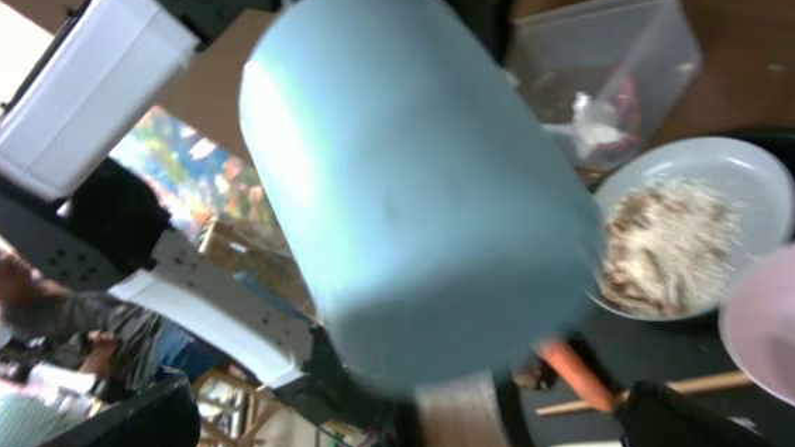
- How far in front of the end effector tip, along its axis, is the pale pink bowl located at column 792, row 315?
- 0.186 m
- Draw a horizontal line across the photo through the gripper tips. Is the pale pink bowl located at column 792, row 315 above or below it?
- above
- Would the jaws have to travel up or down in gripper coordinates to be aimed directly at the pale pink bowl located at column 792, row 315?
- down
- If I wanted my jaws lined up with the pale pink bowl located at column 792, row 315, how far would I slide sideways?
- right 0.256 m
